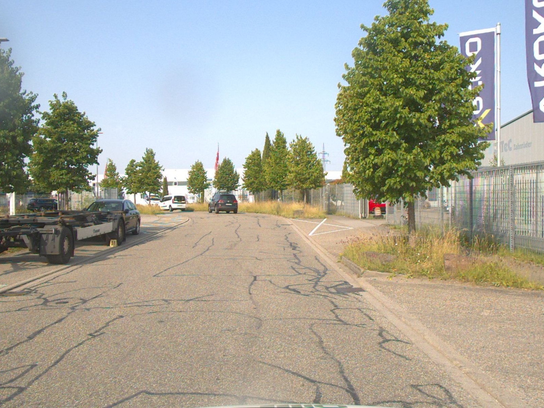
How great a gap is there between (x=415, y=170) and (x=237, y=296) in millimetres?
4526

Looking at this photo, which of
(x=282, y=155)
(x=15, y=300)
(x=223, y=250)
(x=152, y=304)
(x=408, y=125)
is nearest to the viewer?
(x=152, y=304)

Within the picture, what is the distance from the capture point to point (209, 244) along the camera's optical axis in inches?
726

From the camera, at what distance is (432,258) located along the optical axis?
1120 centimetres

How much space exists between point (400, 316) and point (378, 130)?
16.8 feet

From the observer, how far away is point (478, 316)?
7027mm

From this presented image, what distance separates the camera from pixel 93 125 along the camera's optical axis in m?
23.6

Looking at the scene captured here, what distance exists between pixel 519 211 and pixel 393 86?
509cm

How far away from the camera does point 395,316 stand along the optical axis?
747cm

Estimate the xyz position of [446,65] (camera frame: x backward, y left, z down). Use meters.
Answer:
(-11.28, -3.59, -2.71)

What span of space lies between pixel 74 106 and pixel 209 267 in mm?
13656

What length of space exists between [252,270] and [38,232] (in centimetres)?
530

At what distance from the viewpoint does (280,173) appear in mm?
44210

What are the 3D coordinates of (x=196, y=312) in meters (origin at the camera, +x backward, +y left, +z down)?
(-7.68, 1.05, 1.44)

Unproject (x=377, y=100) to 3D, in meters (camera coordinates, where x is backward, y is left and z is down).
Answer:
(-10.86, -2.08, -1.96)

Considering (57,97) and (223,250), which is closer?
(223,250)

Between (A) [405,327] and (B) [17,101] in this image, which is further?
(B) [17,101]

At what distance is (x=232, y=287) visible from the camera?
985 cm

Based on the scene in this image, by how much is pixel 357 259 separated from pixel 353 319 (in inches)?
190

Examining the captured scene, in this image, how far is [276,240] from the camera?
19998 millimetres

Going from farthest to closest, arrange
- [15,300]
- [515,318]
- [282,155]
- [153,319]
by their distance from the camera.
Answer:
1. [282,155]
2. [15,300]
3. [153,319]
4. [515,318]

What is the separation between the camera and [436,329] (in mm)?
6544

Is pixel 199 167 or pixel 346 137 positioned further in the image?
pixel 199 167
